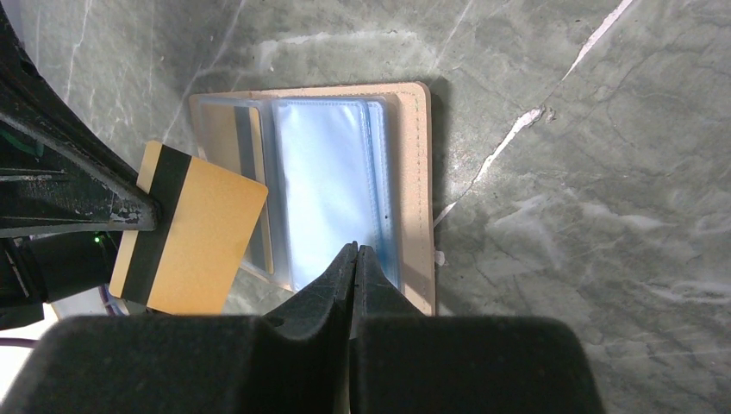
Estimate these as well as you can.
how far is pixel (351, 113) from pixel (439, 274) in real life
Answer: Around 0.069 meters.
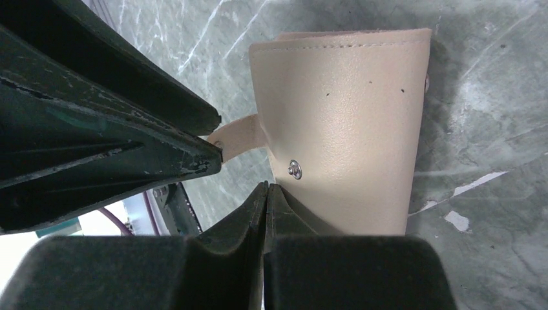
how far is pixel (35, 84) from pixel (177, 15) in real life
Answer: Around 0.191 meters.
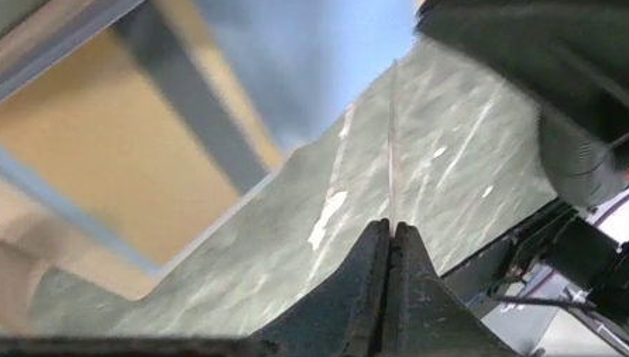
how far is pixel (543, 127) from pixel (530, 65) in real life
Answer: Around 0.237 meters.
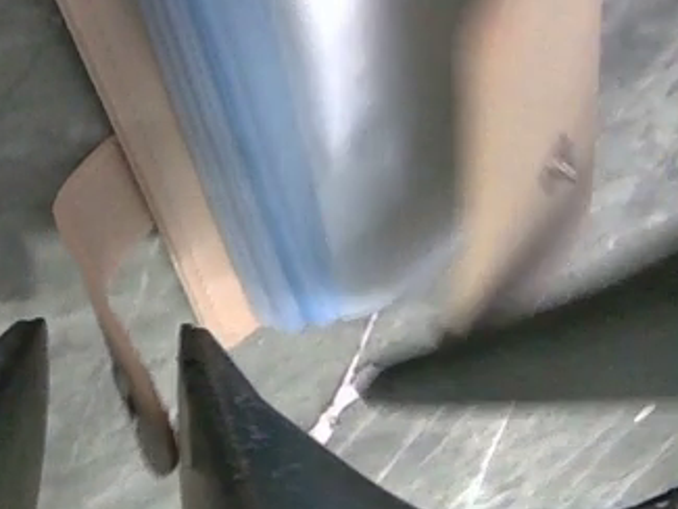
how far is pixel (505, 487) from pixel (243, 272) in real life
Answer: Around 0.208 meters.
